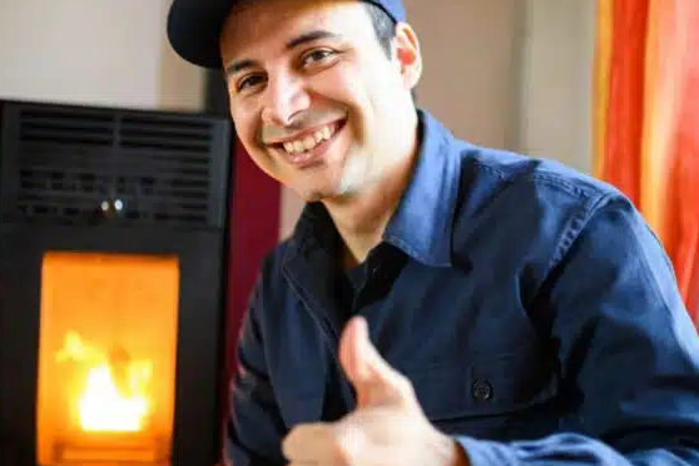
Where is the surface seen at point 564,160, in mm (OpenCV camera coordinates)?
(477, -160, 1653)

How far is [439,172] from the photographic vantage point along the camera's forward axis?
0.85 m

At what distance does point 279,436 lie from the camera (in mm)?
989

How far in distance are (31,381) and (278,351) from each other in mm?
527

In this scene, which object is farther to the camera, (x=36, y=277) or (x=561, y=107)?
(x=561, y=107)

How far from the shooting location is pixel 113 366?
4.29 feet

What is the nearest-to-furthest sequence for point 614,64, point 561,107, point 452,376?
point 452,376
point 614,64
point 561,107

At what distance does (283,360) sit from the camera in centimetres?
96

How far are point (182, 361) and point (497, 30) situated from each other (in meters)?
1.07

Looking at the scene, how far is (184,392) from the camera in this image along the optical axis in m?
1.27

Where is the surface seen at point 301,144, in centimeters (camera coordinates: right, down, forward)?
(-5, -10, 83)

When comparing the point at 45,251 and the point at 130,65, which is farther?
the point at 130,65

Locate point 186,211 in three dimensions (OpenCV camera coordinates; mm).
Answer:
(-279, -37, 1270)

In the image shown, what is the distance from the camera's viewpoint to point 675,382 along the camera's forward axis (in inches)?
24.6

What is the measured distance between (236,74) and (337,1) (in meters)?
0.14

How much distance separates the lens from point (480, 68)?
1763mm

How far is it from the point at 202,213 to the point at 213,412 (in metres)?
0.35

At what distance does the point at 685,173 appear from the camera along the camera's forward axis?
3.47 feet

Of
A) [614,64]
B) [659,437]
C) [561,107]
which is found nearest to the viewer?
[659,437]

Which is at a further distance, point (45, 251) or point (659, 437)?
point (45, 251)

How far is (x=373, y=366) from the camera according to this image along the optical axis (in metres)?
0.54

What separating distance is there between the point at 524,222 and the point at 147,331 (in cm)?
79

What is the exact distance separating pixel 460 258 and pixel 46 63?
4.05 feet
